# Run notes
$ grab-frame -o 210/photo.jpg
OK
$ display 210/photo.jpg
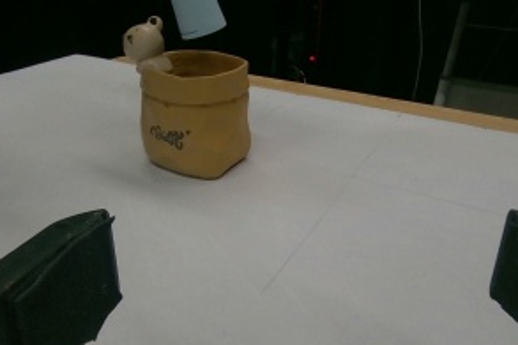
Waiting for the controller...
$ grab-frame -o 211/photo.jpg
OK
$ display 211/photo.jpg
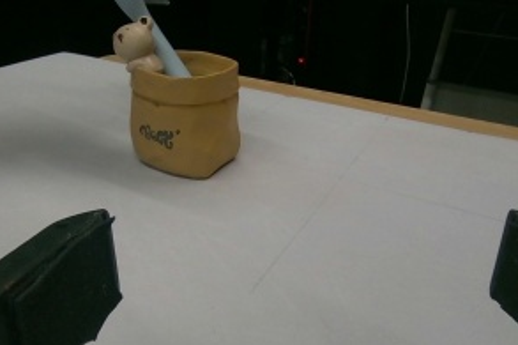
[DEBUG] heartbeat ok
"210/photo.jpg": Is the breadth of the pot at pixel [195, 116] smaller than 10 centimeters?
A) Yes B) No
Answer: A) Yes
